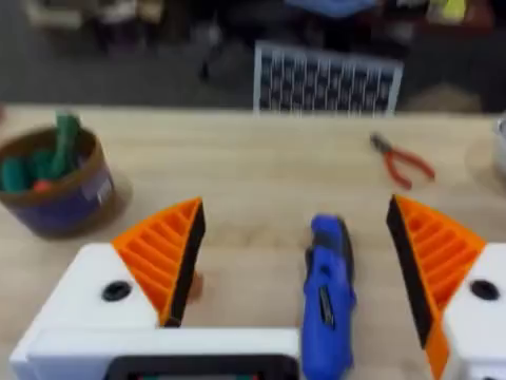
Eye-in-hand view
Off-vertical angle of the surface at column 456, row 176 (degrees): 90
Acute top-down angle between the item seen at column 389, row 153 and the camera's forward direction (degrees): 17
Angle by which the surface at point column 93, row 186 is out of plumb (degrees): 4
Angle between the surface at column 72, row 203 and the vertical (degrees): 4
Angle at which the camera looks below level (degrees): 44
